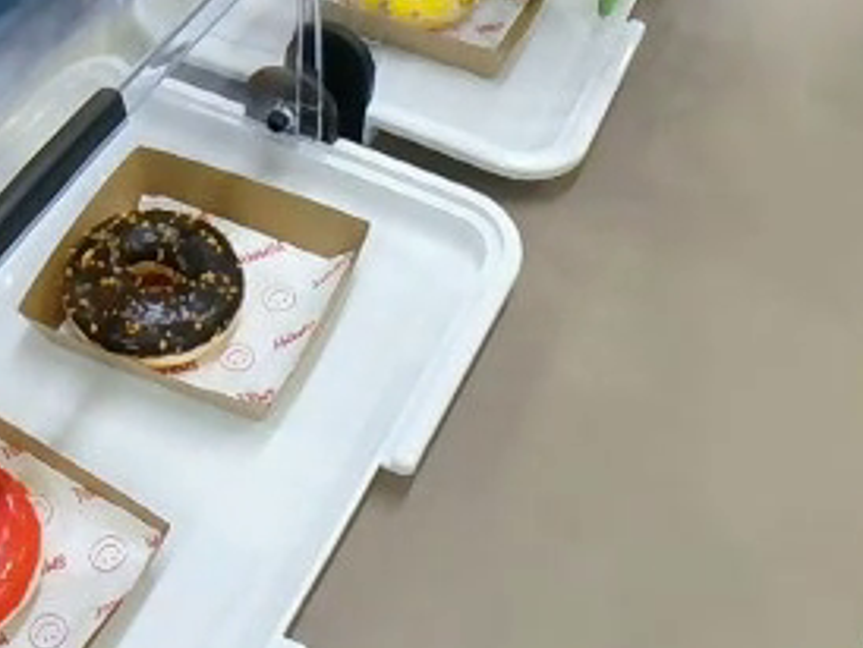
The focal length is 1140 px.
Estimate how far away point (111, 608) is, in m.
0.490
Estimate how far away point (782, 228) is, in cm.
67.0
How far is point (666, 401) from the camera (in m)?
0.594
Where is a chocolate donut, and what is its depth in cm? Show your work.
Position in the image: (152, 281)
Edge pixels: (64, 286), (240, 286)
Span in pixels = 240 - 64 = 176 px
True span ≈ 9.0 cm
Distance = focal length × true span / span in pixels = 1140 × 9.0 / 176 = 58.3 cm
